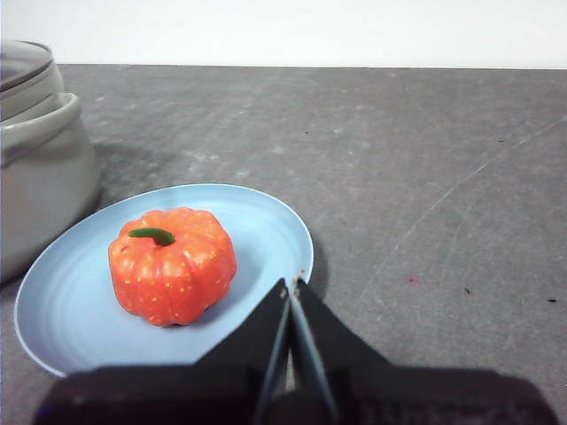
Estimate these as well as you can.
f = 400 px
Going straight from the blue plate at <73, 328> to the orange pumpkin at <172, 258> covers 0.091 m.
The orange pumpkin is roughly 0.075 m across.
